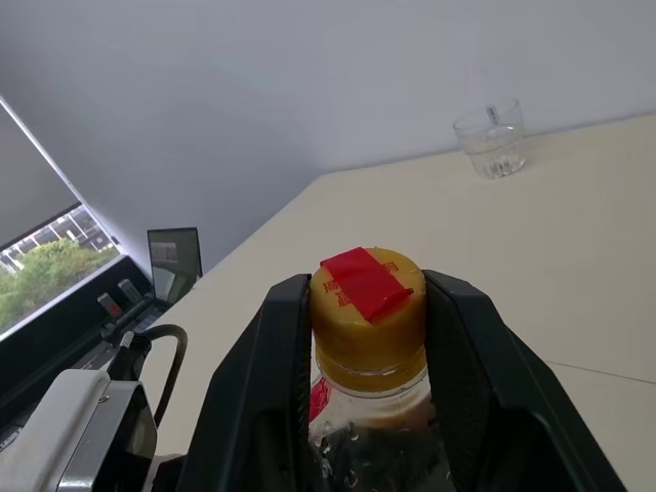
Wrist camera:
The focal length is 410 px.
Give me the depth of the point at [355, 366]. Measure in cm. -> 8.8 cm from the camera.
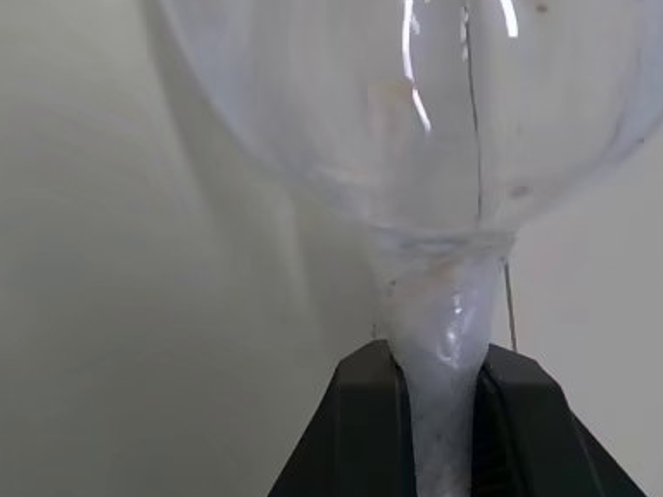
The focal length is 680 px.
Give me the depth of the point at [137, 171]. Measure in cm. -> 9.6 cm from the camera.
